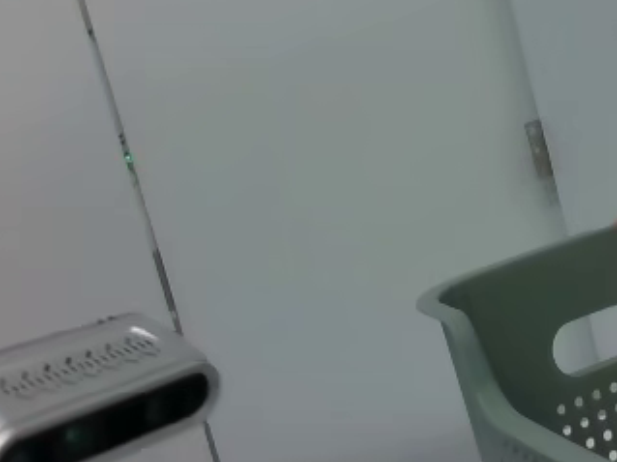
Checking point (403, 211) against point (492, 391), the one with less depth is point (492, 391).
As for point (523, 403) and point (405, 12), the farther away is point (405, 12).
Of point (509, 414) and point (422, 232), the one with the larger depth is point (422, 232).
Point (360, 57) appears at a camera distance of 85.7 cm.
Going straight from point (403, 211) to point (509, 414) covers 44.5 cm.
